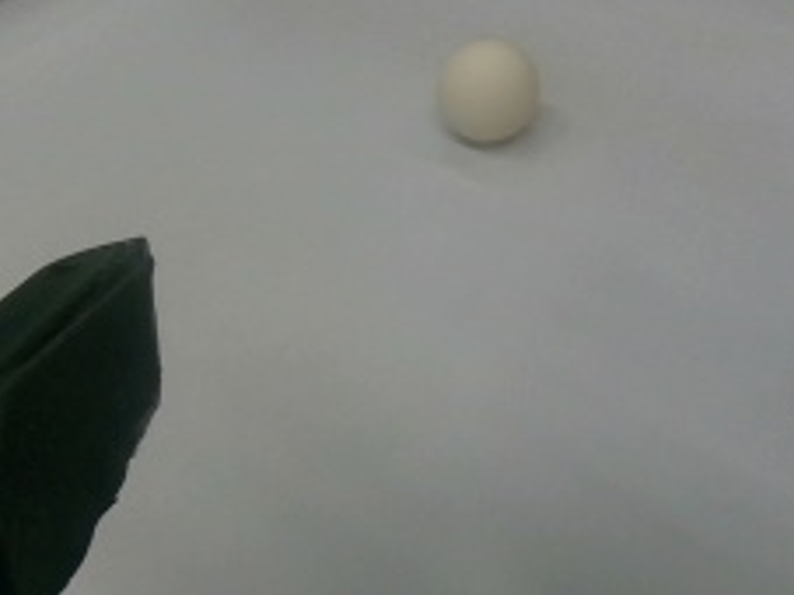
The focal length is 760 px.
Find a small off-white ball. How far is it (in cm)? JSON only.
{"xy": [491, 78], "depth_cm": 28.4}
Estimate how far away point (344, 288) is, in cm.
25.9
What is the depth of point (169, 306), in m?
0.257
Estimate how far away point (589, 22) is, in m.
0.373
